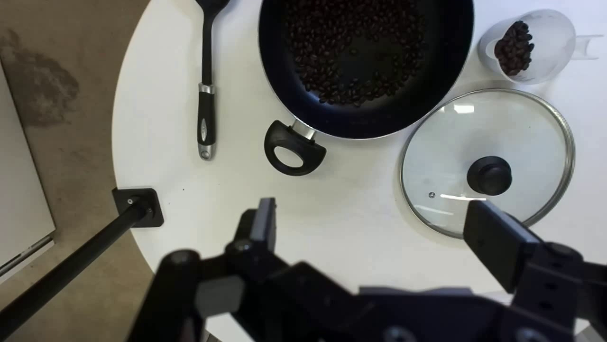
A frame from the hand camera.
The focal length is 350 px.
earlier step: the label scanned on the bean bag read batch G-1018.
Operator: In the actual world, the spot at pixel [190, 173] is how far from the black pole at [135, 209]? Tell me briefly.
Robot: 5.1 inches or so.
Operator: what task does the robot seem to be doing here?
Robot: moving beans between a cup and a pan
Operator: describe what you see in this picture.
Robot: a white round table holds a dark pan with beans in it, a glass lid, a black-handled utensil and a clear cup with more beans, with black gripper parts along the bottom edge.
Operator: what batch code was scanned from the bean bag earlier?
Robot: the batch code was G-1018.
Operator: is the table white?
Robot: yes, the tabletop is white.
